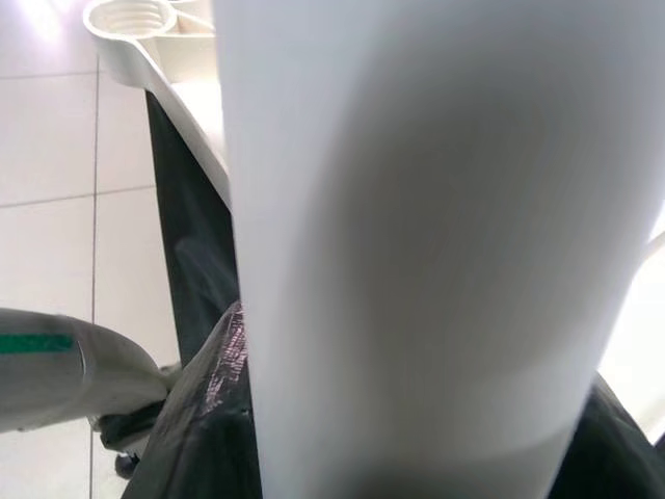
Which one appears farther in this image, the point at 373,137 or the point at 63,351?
the point at 63,351

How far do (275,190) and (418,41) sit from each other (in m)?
0.023

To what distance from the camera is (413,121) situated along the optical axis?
4.2cm

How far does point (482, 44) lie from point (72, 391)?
0.430 m

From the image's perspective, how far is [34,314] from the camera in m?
0.358

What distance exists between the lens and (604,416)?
0.063 metres

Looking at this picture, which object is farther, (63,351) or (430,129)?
(63,351)

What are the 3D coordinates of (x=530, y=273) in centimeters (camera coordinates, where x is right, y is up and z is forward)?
(2.3, -0.4, 5.0)

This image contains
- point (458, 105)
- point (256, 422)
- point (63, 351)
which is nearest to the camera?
point (458, 105)

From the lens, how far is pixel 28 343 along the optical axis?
327mm

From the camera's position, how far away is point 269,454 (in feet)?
0.209

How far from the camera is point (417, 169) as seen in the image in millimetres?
44

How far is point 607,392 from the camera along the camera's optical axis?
2.57 inches

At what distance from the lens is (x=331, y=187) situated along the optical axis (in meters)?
0.046

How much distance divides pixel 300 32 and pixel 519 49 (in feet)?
0.071

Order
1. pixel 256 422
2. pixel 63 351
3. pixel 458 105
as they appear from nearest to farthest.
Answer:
pixel 458 105, pixel 256 422, pixel 63 351

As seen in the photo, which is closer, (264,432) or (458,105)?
(458,105)

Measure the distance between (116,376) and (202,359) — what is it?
0.421 metres

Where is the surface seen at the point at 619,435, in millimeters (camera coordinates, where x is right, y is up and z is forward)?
(42, -28, 61)

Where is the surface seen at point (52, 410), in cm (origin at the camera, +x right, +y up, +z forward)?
(-23.5, -13.8, 34.6)

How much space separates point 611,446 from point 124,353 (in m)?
0.472

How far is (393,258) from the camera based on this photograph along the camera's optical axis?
47 mm
